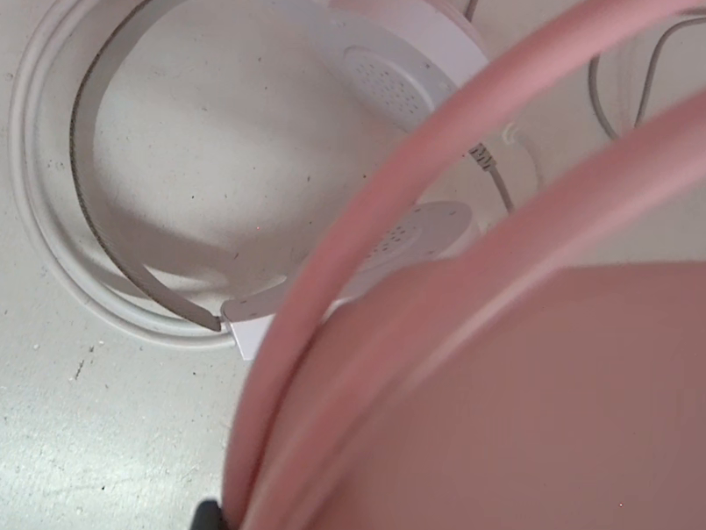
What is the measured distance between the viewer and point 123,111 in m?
0.276

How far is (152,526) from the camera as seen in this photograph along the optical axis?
31.9 cm

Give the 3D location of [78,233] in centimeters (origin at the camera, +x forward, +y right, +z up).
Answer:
(27.5, -13.8, 1.4)

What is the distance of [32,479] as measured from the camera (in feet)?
0.927

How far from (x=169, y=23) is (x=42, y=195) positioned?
10.4 centimetres

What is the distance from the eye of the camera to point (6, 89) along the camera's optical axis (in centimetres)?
24.7

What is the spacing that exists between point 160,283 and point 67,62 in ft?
0.377

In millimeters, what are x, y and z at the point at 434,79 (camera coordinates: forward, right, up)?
(261, 33, 76)

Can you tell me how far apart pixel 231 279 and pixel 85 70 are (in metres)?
0.128

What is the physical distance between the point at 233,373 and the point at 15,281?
0.126 m

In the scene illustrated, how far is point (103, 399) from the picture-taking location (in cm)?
29.4

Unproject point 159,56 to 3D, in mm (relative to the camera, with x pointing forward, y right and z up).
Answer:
(281, -99, 100)

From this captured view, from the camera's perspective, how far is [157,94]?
28.4cm

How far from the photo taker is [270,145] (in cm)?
31.9

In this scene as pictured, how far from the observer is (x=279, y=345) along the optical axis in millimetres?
77

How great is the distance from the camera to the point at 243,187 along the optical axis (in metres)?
0.315

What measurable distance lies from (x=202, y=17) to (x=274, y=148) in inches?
3.00
